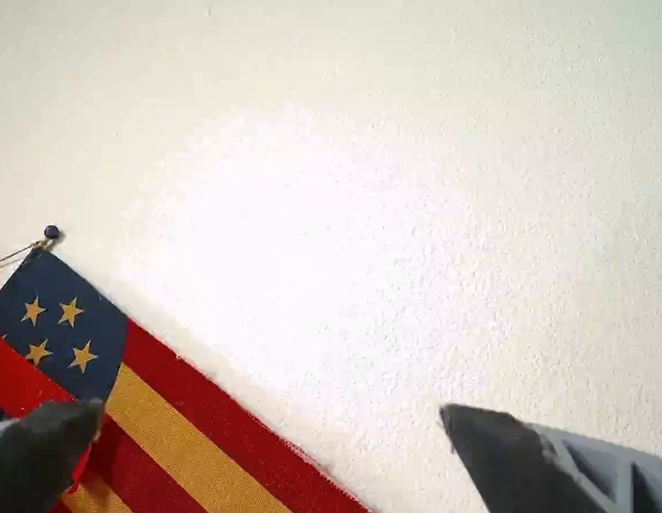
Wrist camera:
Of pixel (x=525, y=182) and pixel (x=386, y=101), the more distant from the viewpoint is pixel (x=386, y=101).
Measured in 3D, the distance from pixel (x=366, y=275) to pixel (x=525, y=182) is 18.9 cm.
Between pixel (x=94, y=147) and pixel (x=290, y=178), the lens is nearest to pixel (x=290, y=178).
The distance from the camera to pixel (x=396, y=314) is 54.4 cm.
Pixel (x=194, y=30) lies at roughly 84.1 cm from the camera.
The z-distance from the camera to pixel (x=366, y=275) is 57.1 cm.
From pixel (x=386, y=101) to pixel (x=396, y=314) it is 27.7 cm.
